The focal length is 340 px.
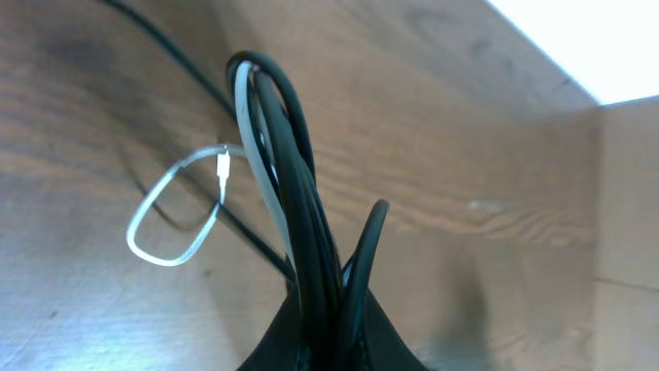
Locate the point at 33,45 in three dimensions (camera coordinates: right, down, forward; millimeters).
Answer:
(-172, -81, 191)

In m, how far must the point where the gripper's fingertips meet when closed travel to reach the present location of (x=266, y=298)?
0.197

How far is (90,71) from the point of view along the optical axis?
0.677 ft

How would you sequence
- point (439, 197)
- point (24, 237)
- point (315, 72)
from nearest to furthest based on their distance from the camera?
1. point (24, 237)
2. point (315, 72)
3. point (439, 197)

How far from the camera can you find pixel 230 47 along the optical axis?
0.259m

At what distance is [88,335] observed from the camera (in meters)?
0.205

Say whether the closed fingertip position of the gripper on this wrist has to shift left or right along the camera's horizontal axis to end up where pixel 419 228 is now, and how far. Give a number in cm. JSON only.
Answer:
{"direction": "right", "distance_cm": 10.3}

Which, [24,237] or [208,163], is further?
[208,163]

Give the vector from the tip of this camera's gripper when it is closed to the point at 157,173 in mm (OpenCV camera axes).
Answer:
(-119, -42, 133)

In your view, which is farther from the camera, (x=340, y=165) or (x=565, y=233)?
(x=565, y=233)

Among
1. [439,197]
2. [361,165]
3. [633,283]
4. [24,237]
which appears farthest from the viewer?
[633,283]

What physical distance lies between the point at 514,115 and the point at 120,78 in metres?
0.537

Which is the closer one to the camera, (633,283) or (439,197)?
(439,197)

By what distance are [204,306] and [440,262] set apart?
0.283 meters

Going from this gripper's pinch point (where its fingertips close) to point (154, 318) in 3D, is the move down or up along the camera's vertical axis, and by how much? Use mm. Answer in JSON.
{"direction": "down", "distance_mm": 57}

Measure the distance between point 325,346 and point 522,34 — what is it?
2.122ft

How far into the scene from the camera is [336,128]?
320mm

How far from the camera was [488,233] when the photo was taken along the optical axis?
48.3 centimetres

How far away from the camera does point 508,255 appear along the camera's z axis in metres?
0.518

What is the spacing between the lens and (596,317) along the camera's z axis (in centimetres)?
76.4

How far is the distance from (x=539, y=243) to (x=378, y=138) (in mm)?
420

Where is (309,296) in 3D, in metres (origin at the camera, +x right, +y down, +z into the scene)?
(-0.005, 0.024, 0.074)

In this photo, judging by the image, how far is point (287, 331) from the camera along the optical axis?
0.222ft

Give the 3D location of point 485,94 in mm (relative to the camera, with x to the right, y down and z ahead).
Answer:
(223, -133, 483)

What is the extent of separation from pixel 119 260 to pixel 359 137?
0.228 m

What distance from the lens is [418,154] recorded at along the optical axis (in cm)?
39.1

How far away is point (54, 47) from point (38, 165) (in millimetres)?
70
